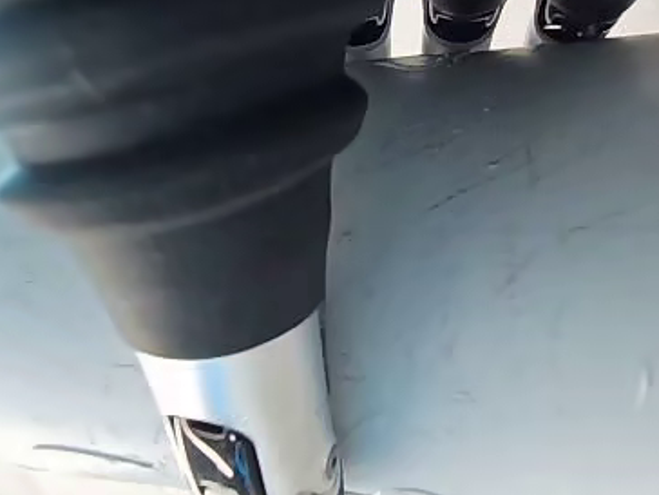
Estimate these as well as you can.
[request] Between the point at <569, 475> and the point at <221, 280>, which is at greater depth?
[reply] the point at <569, 475>
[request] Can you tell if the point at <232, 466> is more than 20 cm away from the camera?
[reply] no
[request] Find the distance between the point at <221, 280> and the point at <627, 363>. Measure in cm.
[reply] 6.2 cm
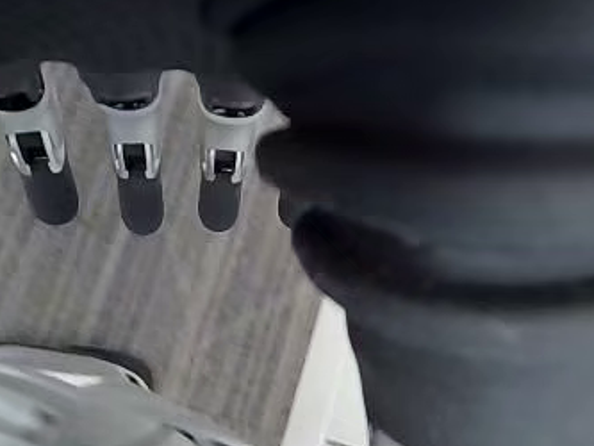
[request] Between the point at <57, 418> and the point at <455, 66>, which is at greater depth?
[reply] the point at <57, 418>
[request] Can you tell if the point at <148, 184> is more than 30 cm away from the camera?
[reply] no
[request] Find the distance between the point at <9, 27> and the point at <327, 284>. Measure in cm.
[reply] 6.2 cm
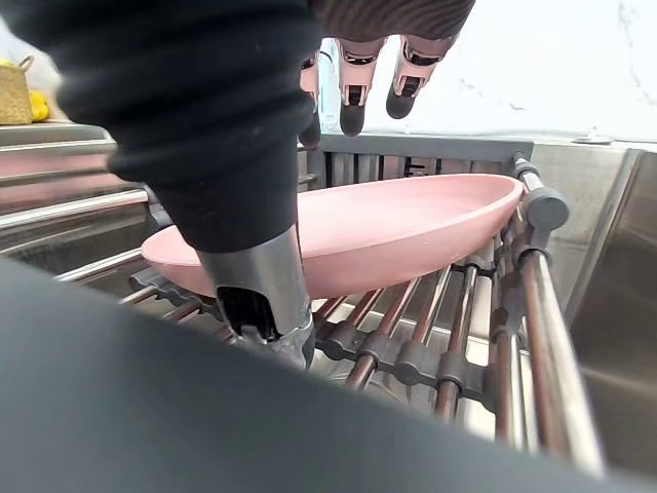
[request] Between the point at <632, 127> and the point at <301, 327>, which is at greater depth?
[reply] the point at <632, 127>
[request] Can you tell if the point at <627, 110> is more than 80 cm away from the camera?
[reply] no
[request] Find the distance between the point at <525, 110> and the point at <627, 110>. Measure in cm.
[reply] 10.4 cm
